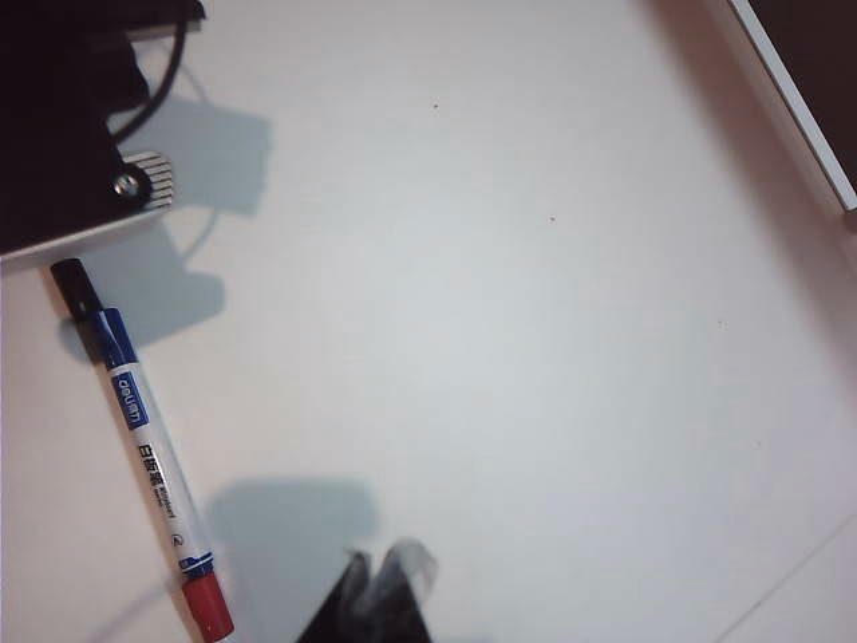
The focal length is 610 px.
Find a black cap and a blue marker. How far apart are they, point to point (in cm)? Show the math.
Black cap: pixel (70, 275), depth ≈ 31.8 cm
Blue marker: pixel (97, 320), depth ≈ 31.7 cm
Offset in the image plane ≈ 2.8 cm
Depth offset = 31.8 - 31.7 = 0.1 cm
Straight-line distance = sqrt(offset in the image plane^2 + depth offset^2) = sqrt(2.8^2 + 0.1^2) = 2.8 cm
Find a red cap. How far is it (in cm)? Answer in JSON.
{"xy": [209, 610], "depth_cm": 30.0}
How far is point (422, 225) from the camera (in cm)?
41.1
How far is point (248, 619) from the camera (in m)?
0.316
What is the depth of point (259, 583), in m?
0.322
